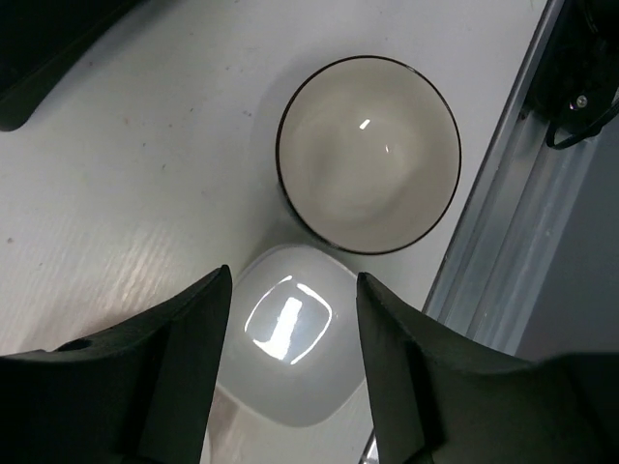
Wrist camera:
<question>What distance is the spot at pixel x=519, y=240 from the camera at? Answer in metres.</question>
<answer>The depth is 0.305 m.</answer>
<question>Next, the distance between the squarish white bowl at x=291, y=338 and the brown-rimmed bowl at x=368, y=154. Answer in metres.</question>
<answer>~0.144 m</answer>
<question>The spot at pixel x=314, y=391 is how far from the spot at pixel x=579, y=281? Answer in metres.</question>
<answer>Around 0.244 m, point to point.</answer>
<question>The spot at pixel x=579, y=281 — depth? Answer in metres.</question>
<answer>That's 0.317 m.</answer>
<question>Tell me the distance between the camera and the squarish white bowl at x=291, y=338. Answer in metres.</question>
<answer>Estimated at 0.267 m.</answer>
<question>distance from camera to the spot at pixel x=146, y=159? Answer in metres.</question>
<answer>I'd say 0.248 m.</answer>
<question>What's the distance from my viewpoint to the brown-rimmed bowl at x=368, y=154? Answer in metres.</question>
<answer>Roughly 0.278 m.</answer>
